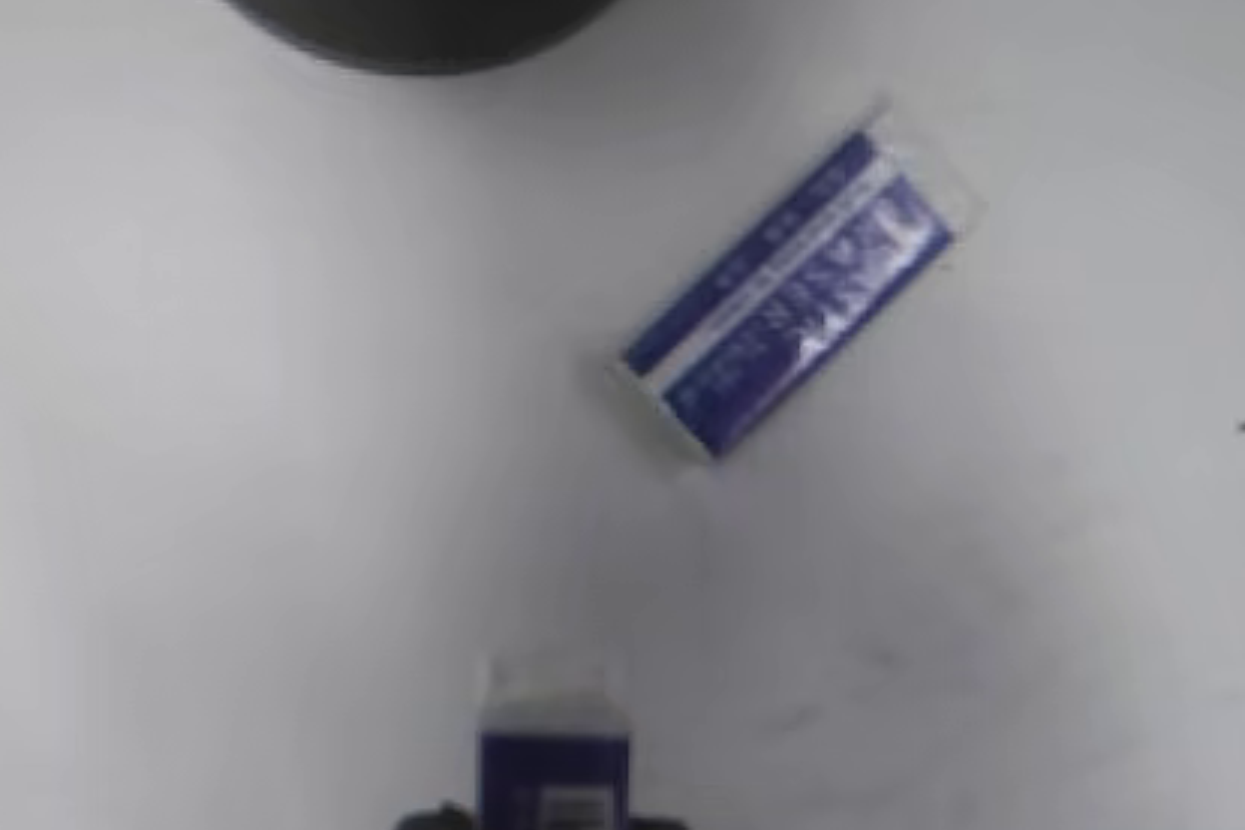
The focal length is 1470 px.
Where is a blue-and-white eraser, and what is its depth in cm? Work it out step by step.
Position in the image: (846, 242)
Edges: (663, 411), (936, 157)
Span in the image = √((936 - 663)² + (411 - 157)²) = 373 px
Physical span ≈ 4.9 cm
Distance = focal length × physical span / span in the image = 1470 × 4.9 / 373 = 19.3 cm
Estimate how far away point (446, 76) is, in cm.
19.7
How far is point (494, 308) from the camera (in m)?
0.20
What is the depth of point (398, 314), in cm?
20.0
